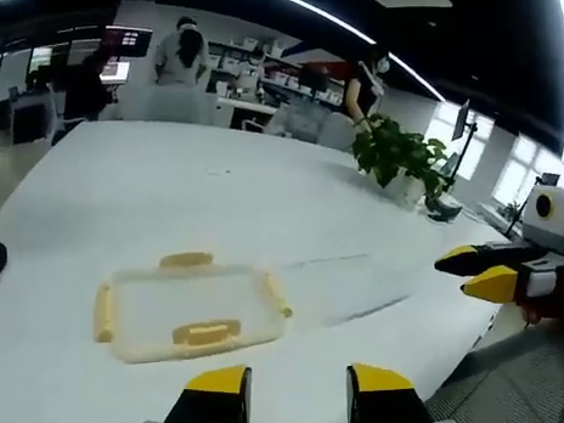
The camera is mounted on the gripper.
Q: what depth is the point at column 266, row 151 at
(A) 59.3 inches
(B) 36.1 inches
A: (B)
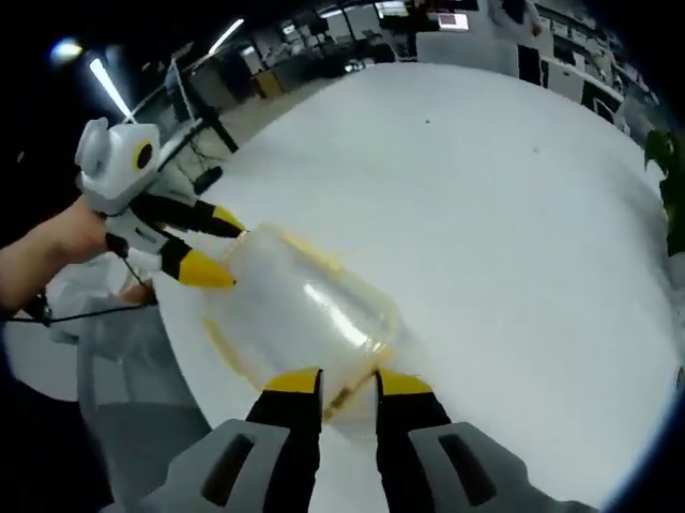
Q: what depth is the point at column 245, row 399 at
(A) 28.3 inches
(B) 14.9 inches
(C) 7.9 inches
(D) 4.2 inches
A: (C)
